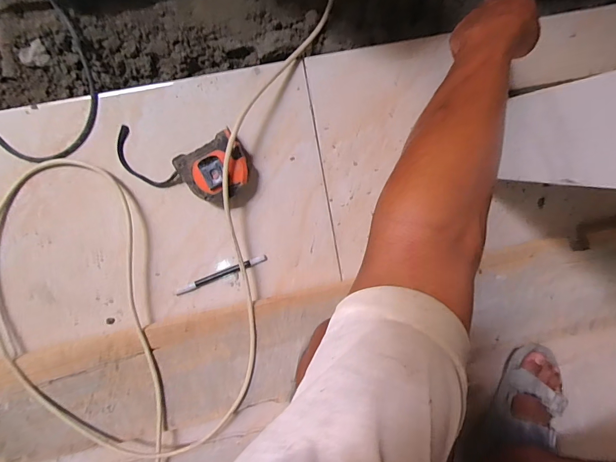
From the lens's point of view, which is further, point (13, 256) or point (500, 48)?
point (13, 256)

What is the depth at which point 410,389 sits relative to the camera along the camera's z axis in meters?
0.18

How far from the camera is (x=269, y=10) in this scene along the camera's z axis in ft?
1.75

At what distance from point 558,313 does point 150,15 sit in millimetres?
772

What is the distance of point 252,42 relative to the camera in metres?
0.53

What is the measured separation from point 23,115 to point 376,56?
0.48 m

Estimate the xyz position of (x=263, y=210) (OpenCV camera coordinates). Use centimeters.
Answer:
(-6.4, -2.9, 55.5)

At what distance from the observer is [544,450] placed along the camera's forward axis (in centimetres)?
55.3

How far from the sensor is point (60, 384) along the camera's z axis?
57.5 cm

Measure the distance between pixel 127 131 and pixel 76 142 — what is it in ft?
0.23

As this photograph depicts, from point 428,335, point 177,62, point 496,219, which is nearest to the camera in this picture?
point 428,335

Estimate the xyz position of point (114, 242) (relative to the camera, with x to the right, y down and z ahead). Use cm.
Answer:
(-27.9, 1.6, 54.7)

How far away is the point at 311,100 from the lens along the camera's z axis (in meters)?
0.53

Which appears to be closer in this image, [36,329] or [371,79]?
[371,79]

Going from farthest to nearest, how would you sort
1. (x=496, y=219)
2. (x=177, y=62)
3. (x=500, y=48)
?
(x=496, y=219) > (x=177, y=62) > (x=500, y=48)

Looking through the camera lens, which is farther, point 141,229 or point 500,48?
point 141,229

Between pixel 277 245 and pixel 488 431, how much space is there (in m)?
0.46

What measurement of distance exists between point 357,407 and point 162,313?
47.0cm

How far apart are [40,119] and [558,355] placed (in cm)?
86.4

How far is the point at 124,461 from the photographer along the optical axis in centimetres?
63.3

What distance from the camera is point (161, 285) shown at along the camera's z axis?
564 mm

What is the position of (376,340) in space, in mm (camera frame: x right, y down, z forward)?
(36, 57, 197)

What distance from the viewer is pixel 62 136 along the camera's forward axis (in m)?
0.51
